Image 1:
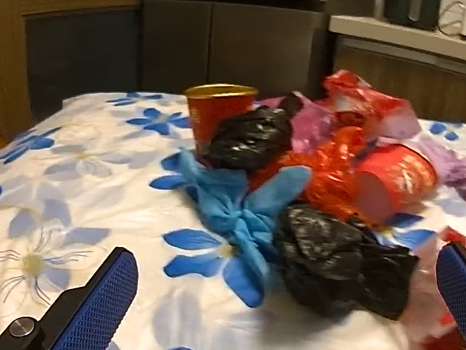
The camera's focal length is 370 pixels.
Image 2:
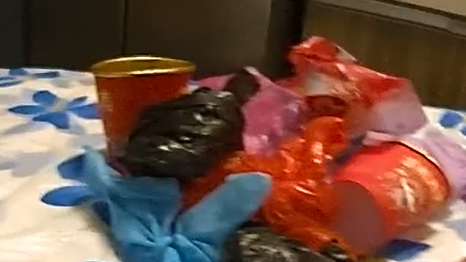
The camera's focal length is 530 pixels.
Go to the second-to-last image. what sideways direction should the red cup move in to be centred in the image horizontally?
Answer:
Left.
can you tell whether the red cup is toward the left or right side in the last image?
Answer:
Right.
